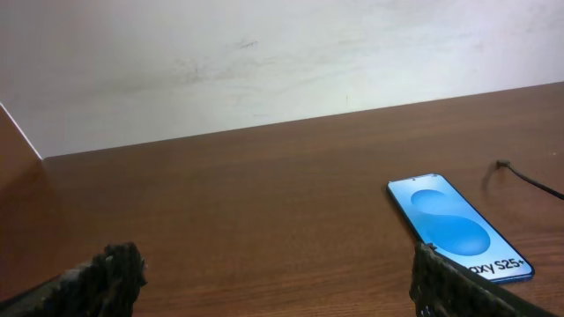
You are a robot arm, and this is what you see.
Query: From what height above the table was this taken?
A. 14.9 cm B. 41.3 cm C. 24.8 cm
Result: C
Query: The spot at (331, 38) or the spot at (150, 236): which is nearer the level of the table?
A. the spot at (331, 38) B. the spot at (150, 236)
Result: B
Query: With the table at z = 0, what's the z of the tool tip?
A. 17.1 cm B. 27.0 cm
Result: A
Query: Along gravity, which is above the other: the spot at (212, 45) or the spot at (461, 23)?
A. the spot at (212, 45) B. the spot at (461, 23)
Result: A
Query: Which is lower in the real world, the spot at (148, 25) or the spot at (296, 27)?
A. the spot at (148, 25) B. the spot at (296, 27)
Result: B
